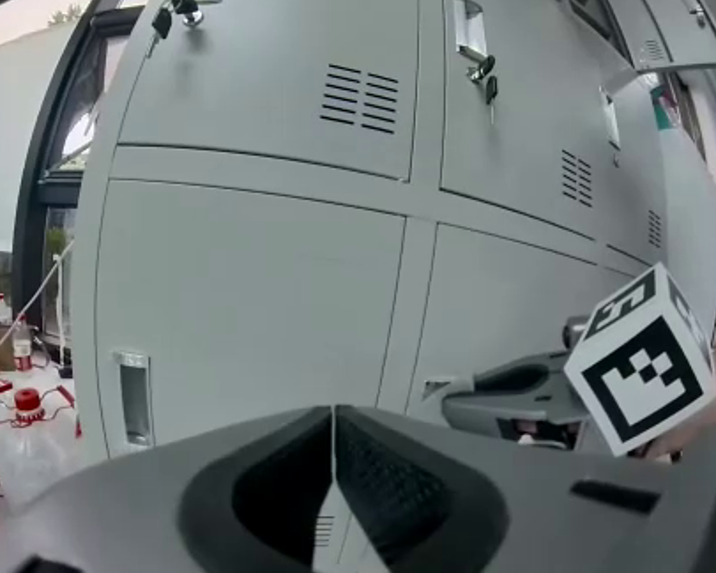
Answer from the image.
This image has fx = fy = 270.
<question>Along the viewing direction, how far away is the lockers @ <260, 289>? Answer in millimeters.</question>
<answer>202</answer>
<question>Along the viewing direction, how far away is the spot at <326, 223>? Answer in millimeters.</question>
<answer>210</answer>
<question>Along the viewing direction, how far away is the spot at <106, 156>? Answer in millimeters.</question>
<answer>157</answer>
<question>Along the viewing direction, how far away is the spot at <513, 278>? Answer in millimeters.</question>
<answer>263</answer>
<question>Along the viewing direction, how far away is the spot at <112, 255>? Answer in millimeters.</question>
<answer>167</answer>
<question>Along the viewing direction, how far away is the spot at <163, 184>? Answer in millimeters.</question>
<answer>174</answer>
